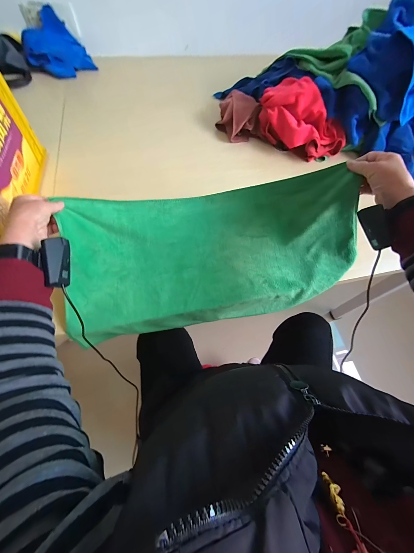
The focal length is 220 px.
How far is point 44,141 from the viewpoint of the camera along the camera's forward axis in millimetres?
673

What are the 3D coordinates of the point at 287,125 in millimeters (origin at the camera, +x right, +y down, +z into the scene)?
(250, -469, 680)

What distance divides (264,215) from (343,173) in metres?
0.17

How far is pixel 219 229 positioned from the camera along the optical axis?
1.744ft

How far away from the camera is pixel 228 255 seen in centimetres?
51.0

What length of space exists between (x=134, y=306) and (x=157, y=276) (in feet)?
0.26

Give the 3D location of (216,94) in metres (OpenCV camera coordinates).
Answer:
(0.036, -0.728, 0.876)

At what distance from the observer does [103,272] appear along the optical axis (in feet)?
1.49

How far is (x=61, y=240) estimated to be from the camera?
0.32 meters

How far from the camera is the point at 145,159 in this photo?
704mm

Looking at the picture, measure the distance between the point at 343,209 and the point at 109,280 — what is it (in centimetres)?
50.7

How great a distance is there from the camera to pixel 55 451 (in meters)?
0.18

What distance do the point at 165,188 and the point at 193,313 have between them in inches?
17.17

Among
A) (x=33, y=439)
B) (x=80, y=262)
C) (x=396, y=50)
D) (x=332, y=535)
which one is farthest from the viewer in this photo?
(x=396, y=50)

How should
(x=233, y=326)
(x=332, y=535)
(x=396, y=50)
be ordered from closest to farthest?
1. (x=332, y=535)
2. (x=396, y=50)
3. (x=233, y=326)

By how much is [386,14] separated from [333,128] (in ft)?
1.16

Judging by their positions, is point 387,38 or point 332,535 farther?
point 387,38

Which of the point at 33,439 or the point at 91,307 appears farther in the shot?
the point at 91,307

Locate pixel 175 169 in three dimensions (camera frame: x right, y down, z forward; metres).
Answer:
(-0.100, -0.342, 0.699)

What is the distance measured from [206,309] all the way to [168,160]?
518 millimetres

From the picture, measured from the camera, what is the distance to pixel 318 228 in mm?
488

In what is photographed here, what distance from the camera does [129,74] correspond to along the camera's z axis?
827mm

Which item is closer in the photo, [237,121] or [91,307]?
[91,307]
